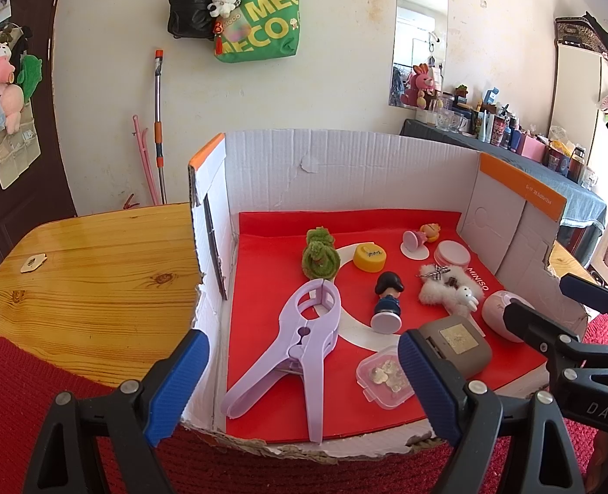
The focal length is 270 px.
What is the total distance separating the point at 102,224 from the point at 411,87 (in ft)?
4.31

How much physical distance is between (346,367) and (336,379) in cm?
1.1

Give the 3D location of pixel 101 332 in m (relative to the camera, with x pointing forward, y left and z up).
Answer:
(0.161, 0.164, -0.066)

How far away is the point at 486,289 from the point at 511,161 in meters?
0.76

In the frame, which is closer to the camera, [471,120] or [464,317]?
[464,317]

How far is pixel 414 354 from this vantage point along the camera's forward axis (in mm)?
88

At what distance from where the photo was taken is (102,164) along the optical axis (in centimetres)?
104.4

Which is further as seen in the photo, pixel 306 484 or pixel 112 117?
pixel 112 117

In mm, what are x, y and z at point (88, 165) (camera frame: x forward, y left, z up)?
(1028, 1145, 455)

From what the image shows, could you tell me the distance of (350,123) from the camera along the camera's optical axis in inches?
44.83

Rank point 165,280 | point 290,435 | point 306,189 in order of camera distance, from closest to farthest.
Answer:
point 290,435, point 165,280, point 306,189

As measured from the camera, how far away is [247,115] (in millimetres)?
1060

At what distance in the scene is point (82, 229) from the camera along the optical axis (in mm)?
293

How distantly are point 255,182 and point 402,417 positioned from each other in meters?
0.22

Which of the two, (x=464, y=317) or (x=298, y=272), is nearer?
(x=464, y=317)

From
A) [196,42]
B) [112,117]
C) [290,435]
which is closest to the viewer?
[290,435]

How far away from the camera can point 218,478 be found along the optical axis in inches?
3.53

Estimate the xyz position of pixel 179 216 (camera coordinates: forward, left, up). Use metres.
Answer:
(0.318, 0.160, 0.041)

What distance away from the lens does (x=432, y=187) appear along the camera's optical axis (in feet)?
0.83

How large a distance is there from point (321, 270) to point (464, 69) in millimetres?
1464

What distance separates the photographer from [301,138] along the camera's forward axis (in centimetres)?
22.4

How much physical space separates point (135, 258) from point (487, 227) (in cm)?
37.8

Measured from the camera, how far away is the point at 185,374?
3.14 inches
